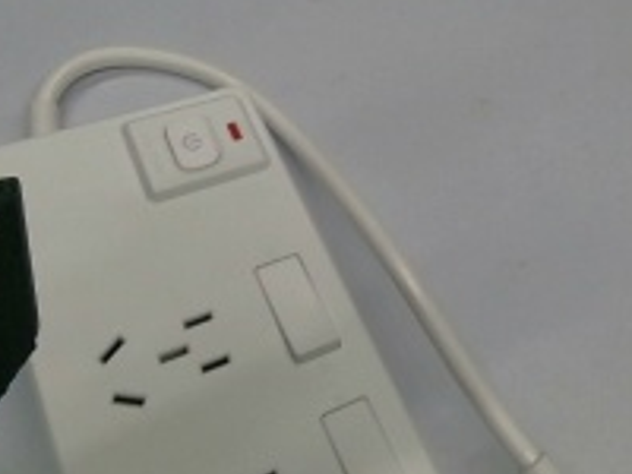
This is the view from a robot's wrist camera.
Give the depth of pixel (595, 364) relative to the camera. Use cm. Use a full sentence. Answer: Looking through the camera, pixel (595, 364) is about 22.6cm away.
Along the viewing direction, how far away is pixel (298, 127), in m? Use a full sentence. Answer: The camera is separated from pixel (298, 127) by 0.236m.
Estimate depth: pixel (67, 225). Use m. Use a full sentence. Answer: In this image, the depth of pixel (67, 225) is roughly 0.189m.
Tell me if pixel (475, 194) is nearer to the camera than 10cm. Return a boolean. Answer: false
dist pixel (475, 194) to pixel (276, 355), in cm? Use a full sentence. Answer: The segment joining pixel (475, 194) and pixel (276, 355) has a length of 10.3cm.
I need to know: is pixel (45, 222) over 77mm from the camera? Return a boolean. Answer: true
